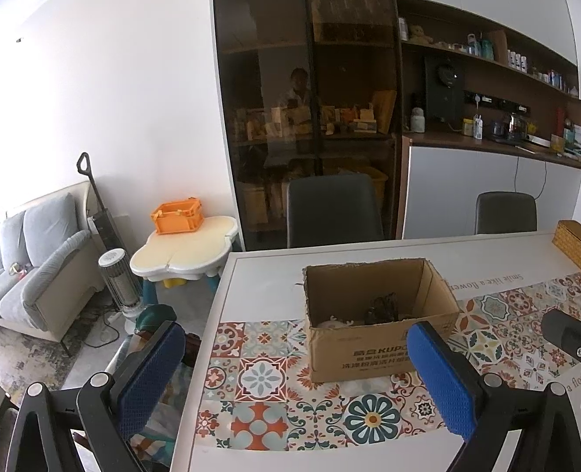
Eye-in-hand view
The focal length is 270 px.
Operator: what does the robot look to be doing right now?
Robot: It seems to be reaching toward the open cardboard box on the table, maybe to take something out or put something in.
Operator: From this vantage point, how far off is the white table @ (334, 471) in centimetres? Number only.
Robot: 27.2
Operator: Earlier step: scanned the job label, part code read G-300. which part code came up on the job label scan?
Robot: G-300
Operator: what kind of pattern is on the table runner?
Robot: patchwork of ornate floral tiles
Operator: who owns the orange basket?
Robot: Can't tell who owns it from a photo.
